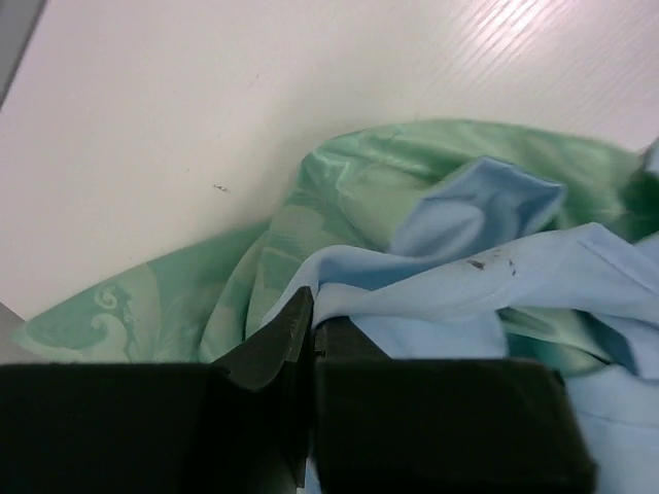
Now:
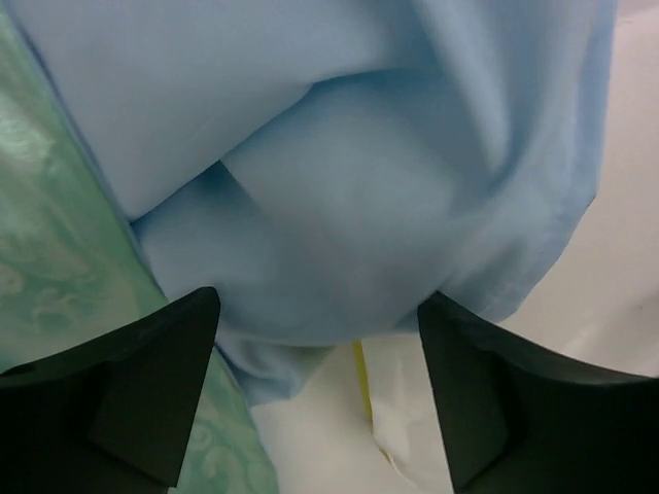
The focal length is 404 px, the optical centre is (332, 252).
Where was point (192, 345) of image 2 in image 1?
on the gripper
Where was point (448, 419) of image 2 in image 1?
on the gripper
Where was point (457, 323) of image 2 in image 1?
on the gripper
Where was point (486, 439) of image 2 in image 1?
on the gripper
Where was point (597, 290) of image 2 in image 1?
out of view
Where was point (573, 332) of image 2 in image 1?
out of view
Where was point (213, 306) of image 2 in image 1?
on the gripper
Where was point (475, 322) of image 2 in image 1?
on the gripper
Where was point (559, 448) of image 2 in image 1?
on the gripper
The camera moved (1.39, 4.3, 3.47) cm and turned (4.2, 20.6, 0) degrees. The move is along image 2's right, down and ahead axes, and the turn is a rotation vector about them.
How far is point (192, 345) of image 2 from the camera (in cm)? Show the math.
In image 1: it moves with the camera, so can't triangulate
Depth ≈ 12.5 cm
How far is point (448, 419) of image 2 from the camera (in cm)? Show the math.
In image 1: it moves with the camera, so can't triangulate
Depth ≈ 11.3 cm
